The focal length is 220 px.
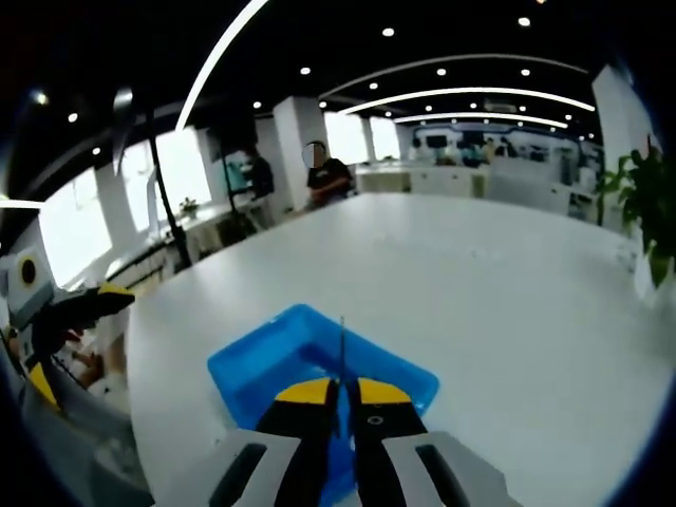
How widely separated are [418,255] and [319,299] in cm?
21.5

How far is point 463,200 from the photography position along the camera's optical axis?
79.5 centimetres

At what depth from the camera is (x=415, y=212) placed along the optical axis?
2.283ft

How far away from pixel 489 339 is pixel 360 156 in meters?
5.215

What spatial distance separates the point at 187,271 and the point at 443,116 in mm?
5740

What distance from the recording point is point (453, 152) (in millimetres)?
3919

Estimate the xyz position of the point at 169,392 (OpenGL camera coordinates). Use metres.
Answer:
(-0.220, -0.157, -0.190)

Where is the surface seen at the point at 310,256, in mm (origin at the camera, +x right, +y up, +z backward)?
(-71, 31, -498)

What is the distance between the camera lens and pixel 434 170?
7.151ft

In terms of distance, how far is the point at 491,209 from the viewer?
0.642m

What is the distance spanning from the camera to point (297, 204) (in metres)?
3.897

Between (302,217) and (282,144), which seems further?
(282,144)

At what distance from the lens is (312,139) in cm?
332.7

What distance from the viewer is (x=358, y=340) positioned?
0.180 metres

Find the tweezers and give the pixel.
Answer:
(342, 354)

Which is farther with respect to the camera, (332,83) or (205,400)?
(332,83)

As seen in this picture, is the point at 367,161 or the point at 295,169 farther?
the point at 367,161

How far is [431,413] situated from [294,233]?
619 millimetres
